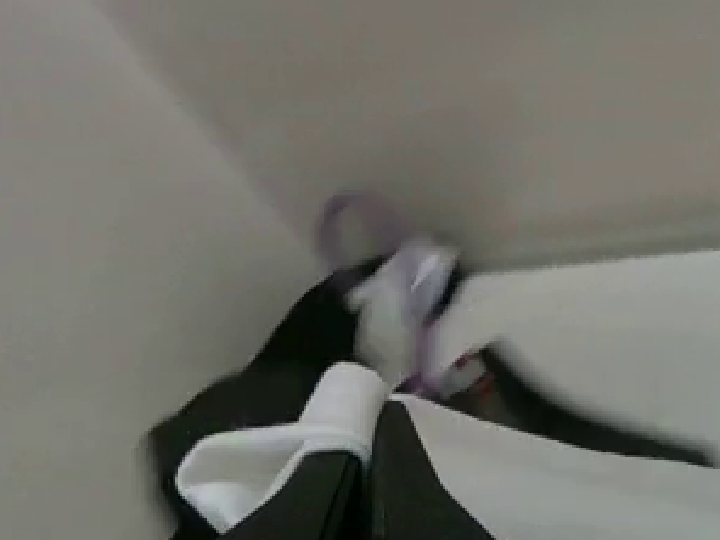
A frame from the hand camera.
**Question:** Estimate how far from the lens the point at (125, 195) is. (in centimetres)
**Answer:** 97.0cm

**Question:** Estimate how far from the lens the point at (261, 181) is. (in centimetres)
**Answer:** 103.2cm

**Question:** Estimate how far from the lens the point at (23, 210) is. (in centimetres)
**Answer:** 89.5cm

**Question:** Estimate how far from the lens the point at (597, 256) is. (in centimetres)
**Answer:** 83.8cm

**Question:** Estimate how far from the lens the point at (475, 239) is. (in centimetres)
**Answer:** 92.6cm

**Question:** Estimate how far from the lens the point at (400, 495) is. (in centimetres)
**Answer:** 10.5cm

